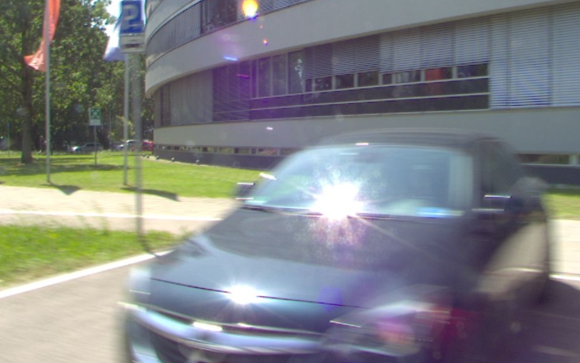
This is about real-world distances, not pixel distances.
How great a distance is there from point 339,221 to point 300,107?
70.4 ft

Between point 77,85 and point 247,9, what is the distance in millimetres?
15943

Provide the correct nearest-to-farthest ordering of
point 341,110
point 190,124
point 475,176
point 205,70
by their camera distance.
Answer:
point 475,176
point 341,110
point 205,70
point 190,124

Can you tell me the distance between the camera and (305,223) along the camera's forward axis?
11.3ft

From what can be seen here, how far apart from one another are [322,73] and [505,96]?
25.9 feet

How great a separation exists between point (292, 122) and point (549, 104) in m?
10.8

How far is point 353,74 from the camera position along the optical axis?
21951mm

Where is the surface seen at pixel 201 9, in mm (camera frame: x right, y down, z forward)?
(-4510, -8433, 30899)

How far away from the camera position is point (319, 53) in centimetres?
2349

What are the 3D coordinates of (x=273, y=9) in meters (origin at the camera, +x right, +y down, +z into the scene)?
(-0.67, -6.78, 24.82)

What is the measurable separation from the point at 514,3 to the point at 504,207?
14.7 metres

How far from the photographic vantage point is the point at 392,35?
67.3 ft

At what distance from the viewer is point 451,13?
17899 millimetres

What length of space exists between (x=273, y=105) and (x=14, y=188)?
12.4 m

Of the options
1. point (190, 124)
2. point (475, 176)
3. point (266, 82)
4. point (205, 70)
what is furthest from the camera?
point (190, 124)

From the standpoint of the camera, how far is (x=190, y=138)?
34753 millimetres

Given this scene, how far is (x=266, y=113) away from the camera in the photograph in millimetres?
26980

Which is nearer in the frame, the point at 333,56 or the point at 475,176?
the point at 475,176

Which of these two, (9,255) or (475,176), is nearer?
(475,176)

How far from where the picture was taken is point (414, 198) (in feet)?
17.9

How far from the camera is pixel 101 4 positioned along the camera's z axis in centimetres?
2734

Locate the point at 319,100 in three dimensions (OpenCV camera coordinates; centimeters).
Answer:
(114, -300, 2367)

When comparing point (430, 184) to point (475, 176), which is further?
point (430, 184)
